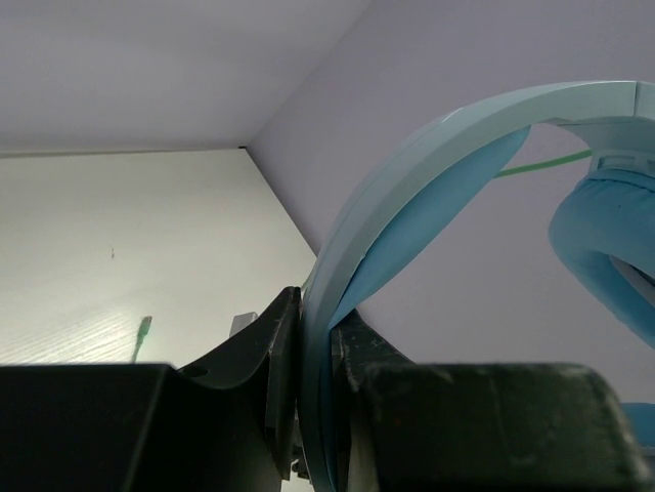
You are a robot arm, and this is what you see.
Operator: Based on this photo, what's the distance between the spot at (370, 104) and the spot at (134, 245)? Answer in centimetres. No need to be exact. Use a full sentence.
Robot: The segment joining the spot at (370, 104) and the spot at (134, 245) has a length of 54cm.
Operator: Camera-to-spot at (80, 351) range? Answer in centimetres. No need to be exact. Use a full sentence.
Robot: Along the camera's viewing axis, the spot at (80, 351) is 51cm out.
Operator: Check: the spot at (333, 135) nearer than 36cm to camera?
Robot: No
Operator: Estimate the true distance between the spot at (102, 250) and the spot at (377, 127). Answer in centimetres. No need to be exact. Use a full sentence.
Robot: The direct distance between the spot at (102, 250) and the spot at (377, 127) works out to 57cm.
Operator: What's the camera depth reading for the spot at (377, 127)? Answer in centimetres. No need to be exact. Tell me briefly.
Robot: The spot at (377, 127) lies at roughly 84cm from the camera.
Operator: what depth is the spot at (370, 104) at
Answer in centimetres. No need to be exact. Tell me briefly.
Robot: The spot at (370, 104) lies at roughly 84cm from the camera.
